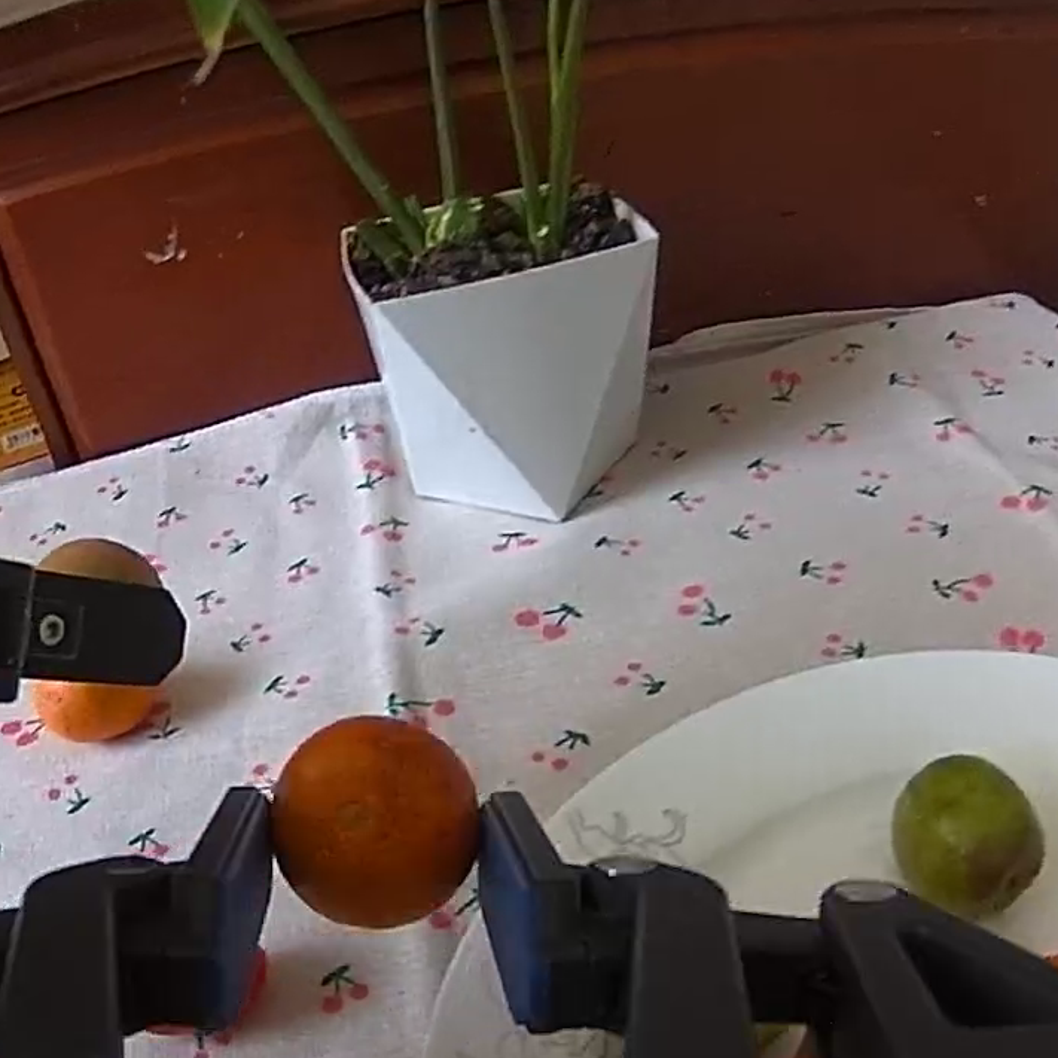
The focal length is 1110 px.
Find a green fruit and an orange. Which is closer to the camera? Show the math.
Green fruit: pixel (966, 834), depth ~ 17.8 cm
Orange: pixel (371, 820), depth ~ 13.2 cm
Depths: 13.2 < 17.8
Answer: orange
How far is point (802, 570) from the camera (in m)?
0.298
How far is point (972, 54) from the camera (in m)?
0.342
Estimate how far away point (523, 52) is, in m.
0.347
